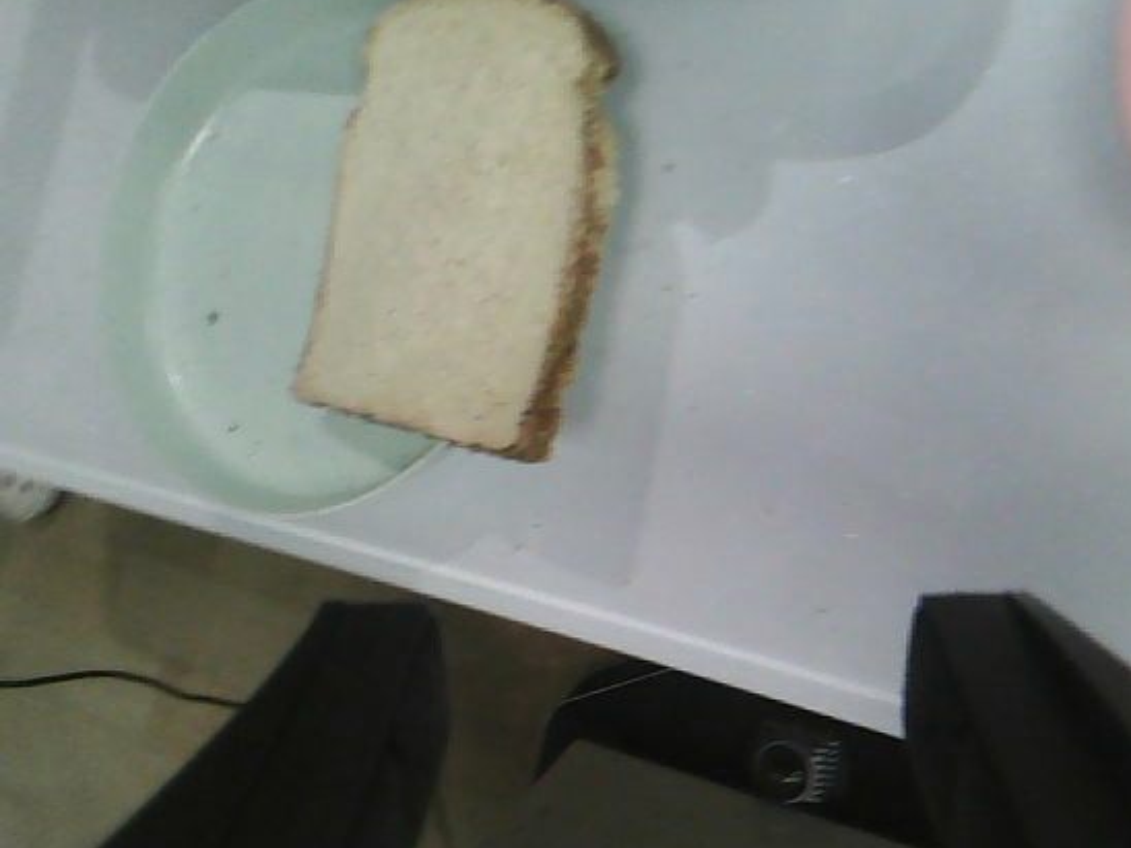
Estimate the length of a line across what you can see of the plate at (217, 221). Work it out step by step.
True size ~ 18.1 cm
Opposite edges: (254, 0), (274, 511)
Size in the image = sqrt((274 - 254)**2 + (511 - 0)**2) = 511 px
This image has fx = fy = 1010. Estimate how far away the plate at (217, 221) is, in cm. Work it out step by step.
Distance from the camera = focal length * true size / size in the image = 1010 * 18.1 / 511 = 35.8 cm
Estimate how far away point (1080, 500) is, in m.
0.250
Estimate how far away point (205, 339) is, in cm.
37.4
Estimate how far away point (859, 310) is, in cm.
27.9
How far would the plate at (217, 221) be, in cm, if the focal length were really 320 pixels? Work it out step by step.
Distance from the camera = focal length * true size / size in the image = 320 * 18.1 / 511 = 11.3 cm
